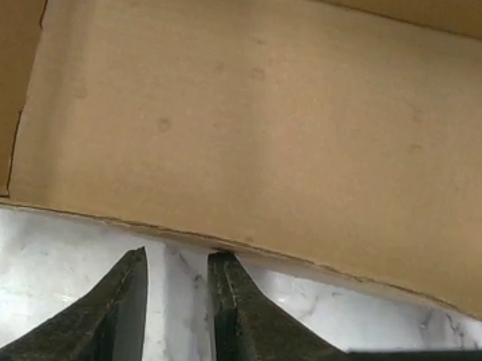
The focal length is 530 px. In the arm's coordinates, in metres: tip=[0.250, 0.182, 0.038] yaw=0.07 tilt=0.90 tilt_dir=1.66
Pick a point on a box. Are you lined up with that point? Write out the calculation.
Box: at (354, 76)
Spot straight below the gripper: (181, 253)
Error right in the image ~ 0.058 m
Error up in the image ~ 0.058 m
Image right, in the arm's axes = (cos(yaw), sin(yaw)) = (cos(0.07), sin(0.07)) = (0.998, 0.070)
Image up, in the arm's axes = (-sin(yaw), cos(yaw)) = (-0.070, 0.998)
Move = error right * image right + error up * image up = 0.058 * (0.998, 0.070) + 0.058 * (-0.070, 0.998) = (0.054, 0.062) m
Target = tip + move = (0.250, 0.182) + (0.054, 0.062) = (0.304, 0.244) m
Distance to move = sqrt(0.054**2 + 0.062**2) = 0.082 m
Lined up (within 0.02 m)? 0.082 >= 0.02, so no
